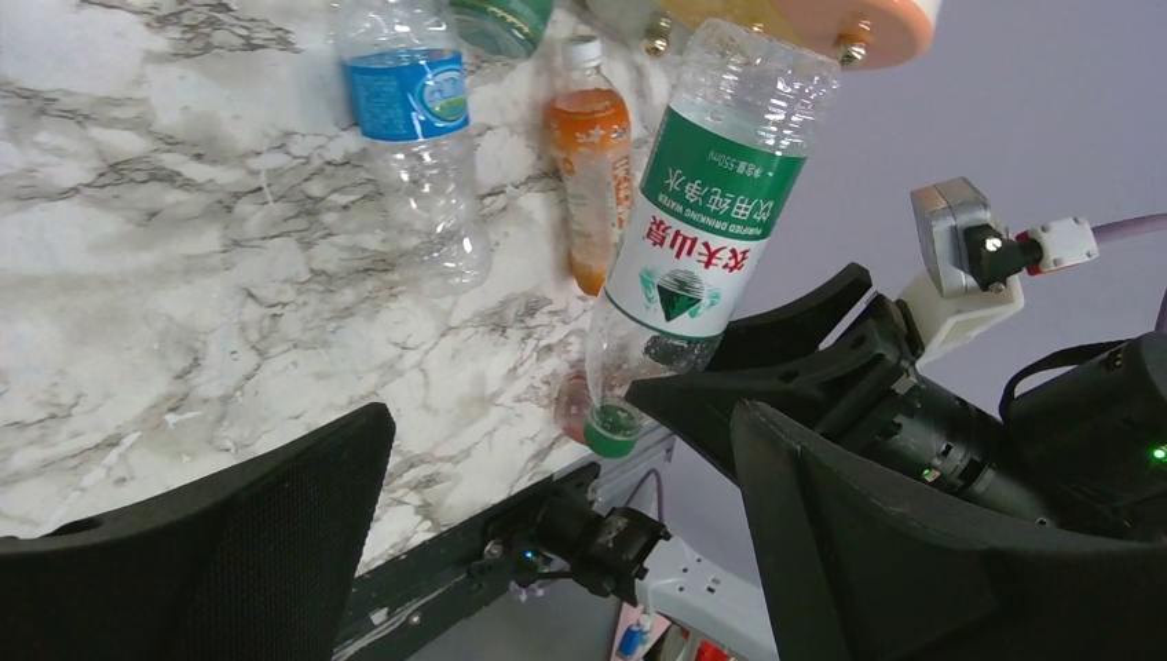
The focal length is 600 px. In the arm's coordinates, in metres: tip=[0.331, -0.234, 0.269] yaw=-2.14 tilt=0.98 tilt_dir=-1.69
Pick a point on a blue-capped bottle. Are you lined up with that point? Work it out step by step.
Blue-capped bottle: pixel (395, 33)
Where the gripper would land, going straight down: (134, 219)
Offset right in the picture ~ 0.145 m
Offset up in the picture ~ 0.075 m
Picture right, in the arm's axes = (cos(yaw), sin(yaw)) = (cos(-2.14), sin(-2.14)) = (-0.539, -0.842)
Picture up, in the arm's axes = (-sin(yaw), cos(yaw)) = (0.842, -0.539)
Move = offset right * picture right + offset up * picture up = 0.145 * (-0.539, -0.842) + 0.075 * (0.842, -0.539) = (-0.015, -0.163) m
Target = tip + move = (0.331, -0.234) + (-0.015, -0.163) = (0.316, -0.397) m
Length of the move = sqrt((-0.015)**2 + (-0.163)**2) = 0.164 m
Lined up (within 0.02 m)? 0.164 >= 0.02, so no
